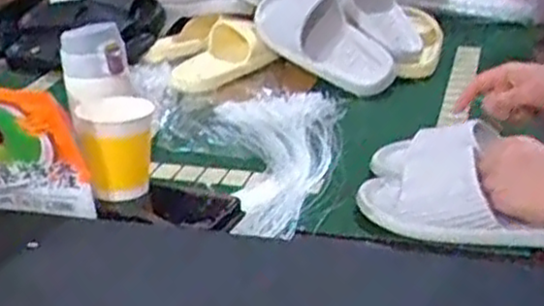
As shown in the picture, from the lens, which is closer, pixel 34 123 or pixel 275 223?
pixel 34 123

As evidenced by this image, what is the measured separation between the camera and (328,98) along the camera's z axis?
1191 mm

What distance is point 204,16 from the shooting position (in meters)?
1.429

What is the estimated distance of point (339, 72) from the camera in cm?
127.1

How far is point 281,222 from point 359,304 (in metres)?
0.301

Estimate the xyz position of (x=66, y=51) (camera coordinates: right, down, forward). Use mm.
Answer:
(-210, -104, 780)

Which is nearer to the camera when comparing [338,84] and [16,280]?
[16,280]

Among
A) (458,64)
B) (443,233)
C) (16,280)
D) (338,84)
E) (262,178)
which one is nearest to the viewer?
(16,280)

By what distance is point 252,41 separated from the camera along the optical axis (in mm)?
1337

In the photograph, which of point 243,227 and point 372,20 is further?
point 372,20

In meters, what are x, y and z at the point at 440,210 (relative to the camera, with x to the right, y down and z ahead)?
(0.174, 0.059, 0.788)

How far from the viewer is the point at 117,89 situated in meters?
0.771

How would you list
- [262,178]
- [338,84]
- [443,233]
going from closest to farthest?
1. [443,233]
2. [262,178]
3. [338,84]

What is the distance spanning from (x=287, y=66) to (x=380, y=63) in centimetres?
15.8

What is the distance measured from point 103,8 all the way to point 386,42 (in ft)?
1.702

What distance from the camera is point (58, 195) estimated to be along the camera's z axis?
699mm

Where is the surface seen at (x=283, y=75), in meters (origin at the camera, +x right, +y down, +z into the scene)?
(0.020, -0.132, 1.298)

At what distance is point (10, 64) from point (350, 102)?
2.295ft

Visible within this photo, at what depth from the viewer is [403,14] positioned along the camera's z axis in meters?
1.391

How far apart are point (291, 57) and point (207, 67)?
145 millimetres

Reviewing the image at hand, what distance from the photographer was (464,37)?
166.7cm

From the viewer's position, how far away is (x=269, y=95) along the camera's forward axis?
1247mm

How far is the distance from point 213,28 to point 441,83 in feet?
1.391
